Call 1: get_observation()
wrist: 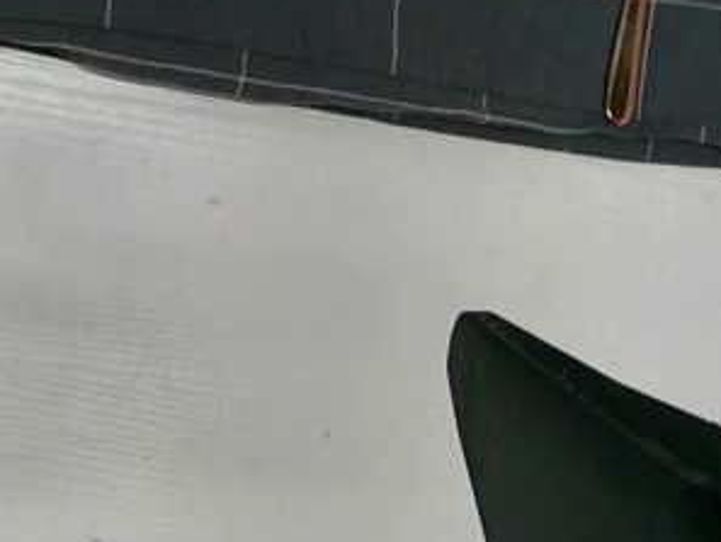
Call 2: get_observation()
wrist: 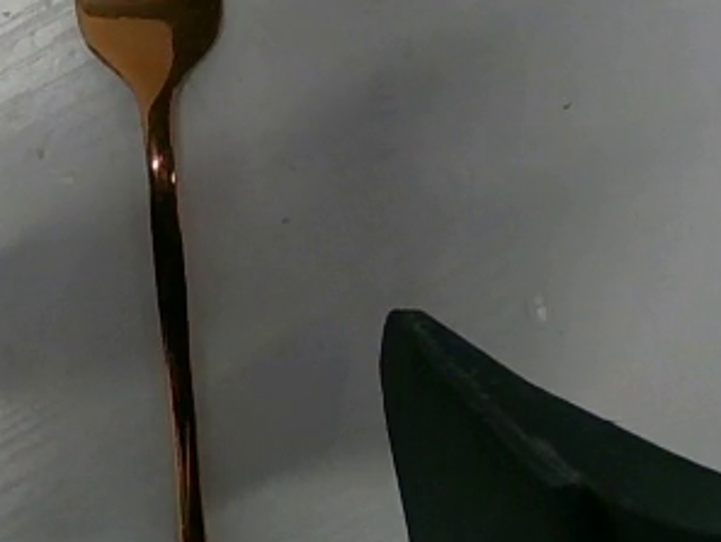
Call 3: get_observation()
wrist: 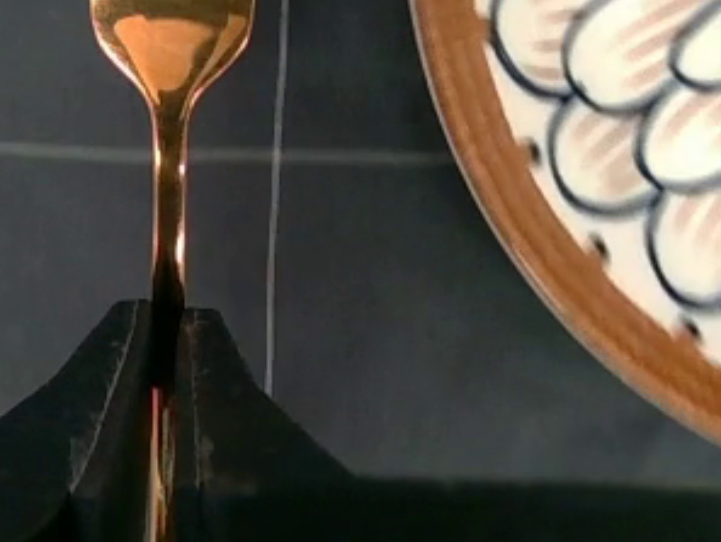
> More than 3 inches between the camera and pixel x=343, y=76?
yes
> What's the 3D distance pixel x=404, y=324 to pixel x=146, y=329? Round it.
about 3 inches
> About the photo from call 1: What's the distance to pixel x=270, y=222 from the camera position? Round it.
about 13 inches
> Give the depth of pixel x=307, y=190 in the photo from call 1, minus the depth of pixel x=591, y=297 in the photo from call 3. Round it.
6 inches
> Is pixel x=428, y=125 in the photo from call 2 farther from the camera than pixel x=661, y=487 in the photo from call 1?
yes
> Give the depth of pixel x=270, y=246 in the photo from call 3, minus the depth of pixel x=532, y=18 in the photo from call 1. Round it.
-6 inches
